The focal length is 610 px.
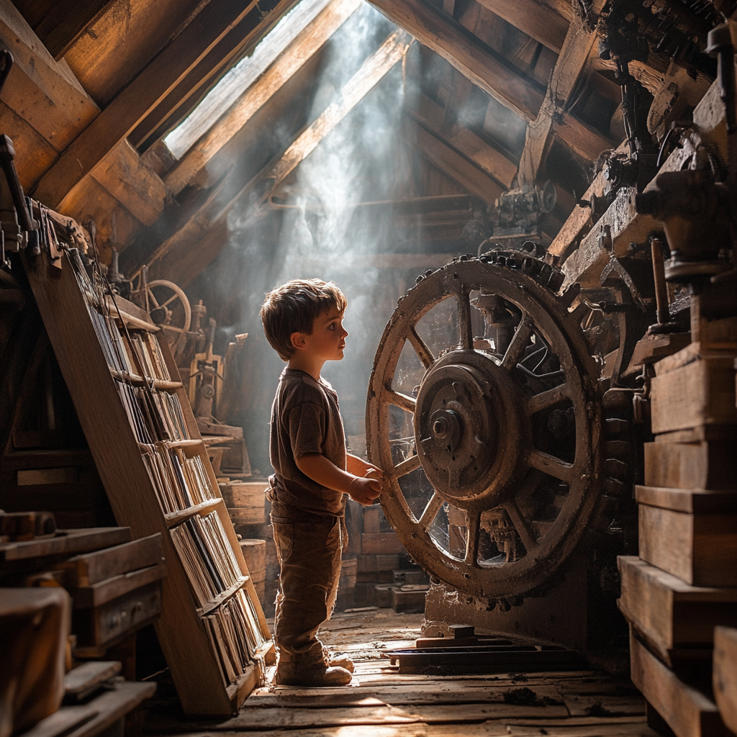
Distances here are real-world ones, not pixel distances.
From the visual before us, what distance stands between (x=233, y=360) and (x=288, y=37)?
3.37 meters

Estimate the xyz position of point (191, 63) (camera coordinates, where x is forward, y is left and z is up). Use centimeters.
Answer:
(380, 110, 188)

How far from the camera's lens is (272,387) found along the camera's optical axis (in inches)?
292

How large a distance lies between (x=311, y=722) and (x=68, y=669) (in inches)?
32.9

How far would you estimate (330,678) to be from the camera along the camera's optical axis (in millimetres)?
2434

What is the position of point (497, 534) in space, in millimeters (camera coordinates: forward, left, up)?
(3014, -633, -813)

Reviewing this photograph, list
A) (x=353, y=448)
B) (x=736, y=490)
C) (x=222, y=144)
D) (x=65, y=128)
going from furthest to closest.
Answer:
(x=353, y=448), (x=222, y=144), (x=65, y=128), (x=736, y=490)

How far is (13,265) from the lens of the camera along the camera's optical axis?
2.55 metres

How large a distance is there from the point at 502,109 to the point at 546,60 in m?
1.17

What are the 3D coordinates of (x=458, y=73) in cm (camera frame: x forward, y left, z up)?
(586, -86, 281)

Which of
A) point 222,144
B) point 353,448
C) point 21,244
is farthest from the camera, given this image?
point 353,448

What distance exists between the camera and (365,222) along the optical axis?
24.8 feet

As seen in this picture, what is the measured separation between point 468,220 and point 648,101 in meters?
4.45

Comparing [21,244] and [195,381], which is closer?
[21,244]

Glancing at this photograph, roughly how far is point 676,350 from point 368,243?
5.87 meters

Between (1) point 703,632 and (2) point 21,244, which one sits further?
(2) point 21,244

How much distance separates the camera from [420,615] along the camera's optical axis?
17.5 ft

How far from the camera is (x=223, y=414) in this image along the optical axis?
22.6 feet

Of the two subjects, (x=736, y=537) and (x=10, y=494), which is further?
(x=10, y=494)

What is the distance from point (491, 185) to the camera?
670cm

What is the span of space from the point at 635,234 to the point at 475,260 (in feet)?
2.51

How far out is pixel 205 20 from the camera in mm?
3838

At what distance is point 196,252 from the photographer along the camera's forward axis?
6.18 meters
